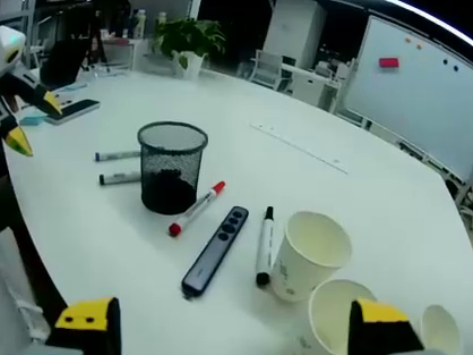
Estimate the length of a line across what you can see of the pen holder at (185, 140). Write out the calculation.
Real size ≈ 12.8 cm
Opposite edges: (173, 121), (173, 213)
Size in pixels = 213 - 121 = 92 px
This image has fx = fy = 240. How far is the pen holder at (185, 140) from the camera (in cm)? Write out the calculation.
Distance = focal length × real size / size in pixels = 240 × 12.8 / 92 = 33.4 cm
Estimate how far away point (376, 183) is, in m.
0.547
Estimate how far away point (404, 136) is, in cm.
104.9
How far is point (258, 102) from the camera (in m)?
0.901
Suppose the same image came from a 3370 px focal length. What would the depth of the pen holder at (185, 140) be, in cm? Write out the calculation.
Distance = focal length × real size / size in pixels = 3370 × 12.8 / 92 = 468.9 cm
